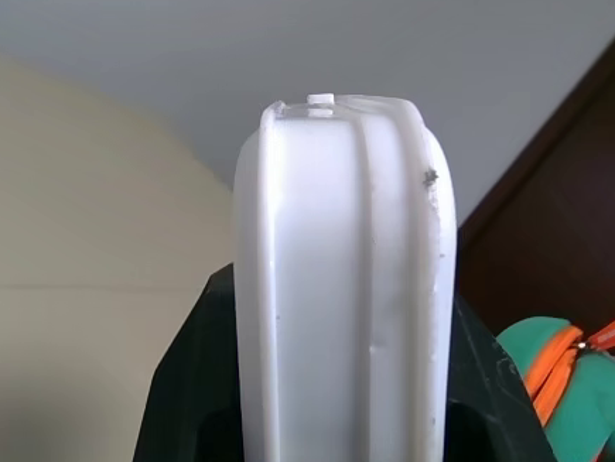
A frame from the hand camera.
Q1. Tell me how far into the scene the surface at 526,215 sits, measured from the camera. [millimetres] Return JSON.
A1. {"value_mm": 2224}

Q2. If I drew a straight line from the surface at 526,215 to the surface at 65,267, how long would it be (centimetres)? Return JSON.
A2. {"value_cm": 202.9}

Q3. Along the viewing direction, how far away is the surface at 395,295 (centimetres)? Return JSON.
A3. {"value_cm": 7.0}

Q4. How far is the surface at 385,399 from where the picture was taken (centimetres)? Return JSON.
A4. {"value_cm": 7.1}

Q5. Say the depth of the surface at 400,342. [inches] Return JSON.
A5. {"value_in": 2.8}

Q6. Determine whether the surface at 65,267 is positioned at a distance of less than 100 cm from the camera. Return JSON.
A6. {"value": true}

